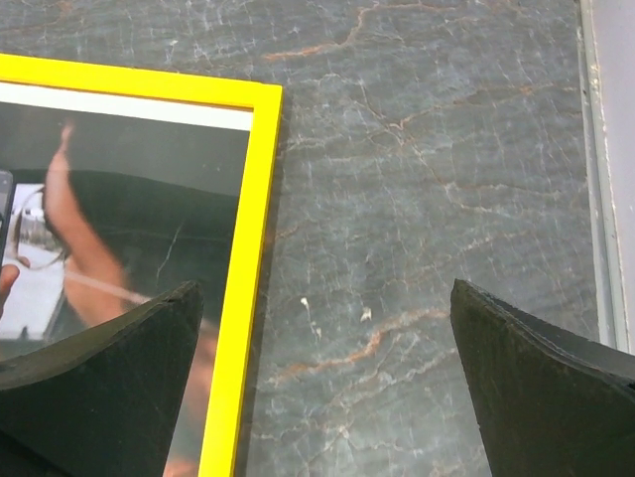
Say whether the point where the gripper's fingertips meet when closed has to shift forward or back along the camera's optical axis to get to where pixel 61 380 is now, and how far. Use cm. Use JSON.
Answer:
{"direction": "back", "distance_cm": 7.6}

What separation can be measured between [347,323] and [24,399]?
270 millimetres

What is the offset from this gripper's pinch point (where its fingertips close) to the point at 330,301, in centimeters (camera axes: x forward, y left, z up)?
(17.7, -0.8, -3.0)

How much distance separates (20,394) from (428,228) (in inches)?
12.30

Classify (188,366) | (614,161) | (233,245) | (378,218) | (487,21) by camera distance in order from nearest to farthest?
(188,366), (233,245), (378,218), (614,161), (487,21)

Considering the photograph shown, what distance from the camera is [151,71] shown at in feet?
1.17

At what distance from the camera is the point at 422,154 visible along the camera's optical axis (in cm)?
36.2

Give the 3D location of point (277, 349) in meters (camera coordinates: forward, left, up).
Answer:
(0.316, 0.029, -0.081)

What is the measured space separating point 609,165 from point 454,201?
15.2 cm

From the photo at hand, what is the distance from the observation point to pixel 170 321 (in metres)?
0.12

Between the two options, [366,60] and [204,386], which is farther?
[366,60]

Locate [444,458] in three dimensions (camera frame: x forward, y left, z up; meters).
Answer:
(0.300, -0.091, -0.156)

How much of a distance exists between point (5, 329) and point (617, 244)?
18.91 inches

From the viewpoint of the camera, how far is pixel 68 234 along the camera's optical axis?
323 millimetres

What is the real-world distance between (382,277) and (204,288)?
134 mm

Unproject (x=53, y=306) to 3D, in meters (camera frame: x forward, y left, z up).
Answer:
(0.309, 0.189, -0.049)

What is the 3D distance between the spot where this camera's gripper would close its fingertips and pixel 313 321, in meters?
0.18

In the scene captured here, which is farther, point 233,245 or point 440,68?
point 440,68

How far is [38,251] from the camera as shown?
31.9 centimetres

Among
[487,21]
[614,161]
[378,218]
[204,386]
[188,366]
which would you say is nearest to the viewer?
[188,366]

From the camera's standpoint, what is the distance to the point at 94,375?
0.273ft

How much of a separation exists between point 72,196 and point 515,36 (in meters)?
0.41

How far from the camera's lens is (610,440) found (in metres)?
0.06

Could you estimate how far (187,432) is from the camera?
0.961 ft

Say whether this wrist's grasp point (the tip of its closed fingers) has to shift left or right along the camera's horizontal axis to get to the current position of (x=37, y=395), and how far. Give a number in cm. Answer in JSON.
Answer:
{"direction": "left", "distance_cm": 4.6}

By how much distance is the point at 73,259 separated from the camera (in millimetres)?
318

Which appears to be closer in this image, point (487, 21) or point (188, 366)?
point (188, 366)
